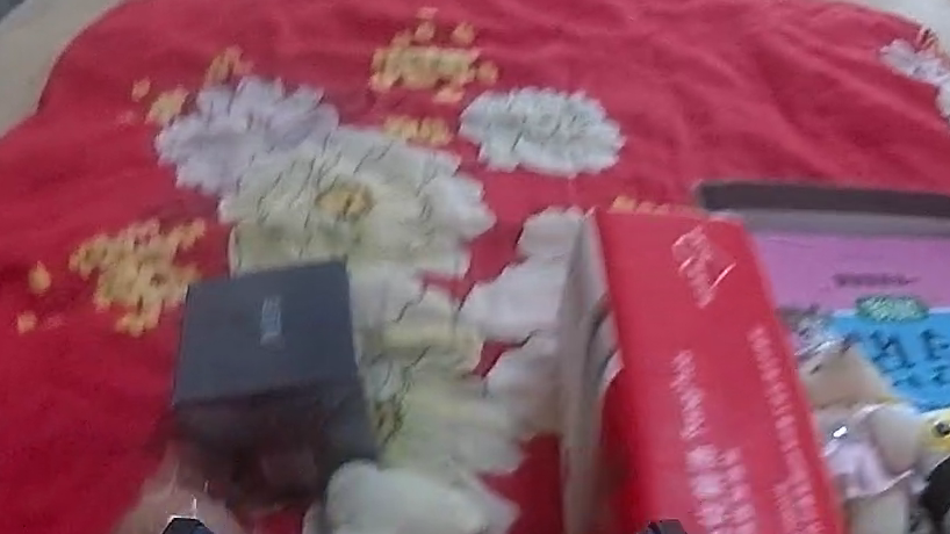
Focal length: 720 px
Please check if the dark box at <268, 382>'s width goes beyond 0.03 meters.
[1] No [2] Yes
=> [2]
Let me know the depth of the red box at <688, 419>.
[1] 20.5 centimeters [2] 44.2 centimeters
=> [1]
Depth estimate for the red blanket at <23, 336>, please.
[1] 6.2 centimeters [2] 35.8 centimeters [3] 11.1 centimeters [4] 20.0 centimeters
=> [2]
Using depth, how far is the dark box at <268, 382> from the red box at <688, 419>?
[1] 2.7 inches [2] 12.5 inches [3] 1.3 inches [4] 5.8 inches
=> [4]
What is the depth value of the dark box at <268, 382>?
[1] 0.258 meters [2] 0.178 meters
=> [1]
